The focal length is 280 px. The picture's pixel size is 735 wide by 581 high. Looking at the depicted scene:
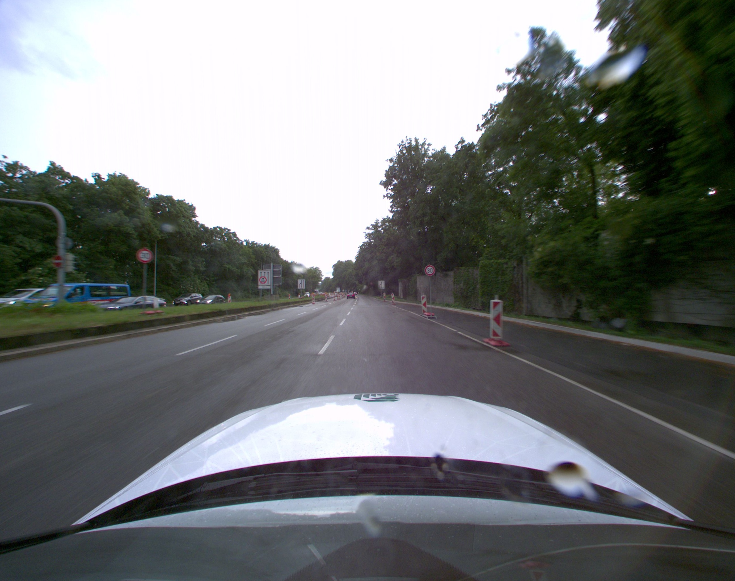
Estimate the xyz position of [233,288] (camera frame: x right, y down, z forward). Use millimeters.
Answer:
(-29263, -105, 57747)

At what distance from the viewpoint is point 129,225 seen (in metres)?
31.6

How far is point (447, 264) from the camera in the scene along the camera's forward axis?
3441cm

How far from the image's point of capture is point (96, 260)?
29964mm

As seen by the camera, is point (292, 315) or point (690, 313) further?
point (292, 315)

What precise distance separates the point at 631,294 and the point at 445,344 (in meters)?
6.55

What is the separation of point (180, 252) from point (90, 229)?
63.2 ft

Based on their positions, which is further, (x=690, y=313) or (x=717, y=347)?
(x=690, y=313)

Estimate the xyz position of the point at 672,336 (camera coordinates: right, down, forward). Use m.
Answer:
(8.47, 1.34, 7.77)

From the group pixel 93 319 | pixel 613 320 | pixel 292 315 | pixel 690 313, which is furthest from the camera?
pixel 292 315

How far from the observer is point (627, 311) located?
30.0ft

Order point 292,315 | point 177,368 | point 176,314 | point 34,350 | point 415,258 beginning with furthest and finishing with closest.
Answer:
point 415,258
point 292,315
point 176,314
point 34,350
point 177,368

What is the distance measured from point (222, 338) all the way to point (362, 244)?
6907 cm

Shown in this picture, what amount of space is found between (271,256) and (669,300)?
8108cm

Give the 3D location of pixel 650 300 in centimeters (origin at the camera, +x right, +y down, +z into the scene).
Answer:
(903, 35, 895)

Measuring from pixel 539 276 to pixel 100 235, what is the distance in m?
42.4

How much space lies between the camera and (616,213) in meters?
8.33

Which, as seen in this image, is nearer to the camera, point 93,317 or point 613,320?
point 613,320

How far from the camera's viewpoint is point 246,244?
241 feet

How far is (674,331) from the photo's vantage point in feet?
26.2

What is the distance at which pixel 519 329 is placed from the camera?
1038cm

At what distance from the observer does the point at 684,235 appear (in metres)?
7.61

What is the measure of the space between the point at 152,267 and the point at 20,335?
1678 inches
